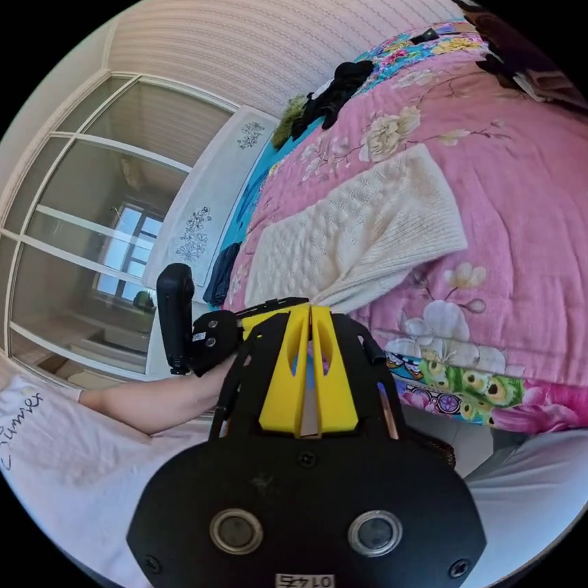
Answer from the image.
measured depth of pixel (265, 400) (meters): 0.06
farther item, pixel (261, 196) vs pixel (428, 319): pixel (261, 196)
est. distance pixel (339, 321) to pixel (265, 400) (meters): 0.06
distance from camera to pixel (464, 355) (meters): 0.13
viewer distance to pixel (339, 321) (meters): 0.10
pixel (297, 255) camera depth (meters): 0.39
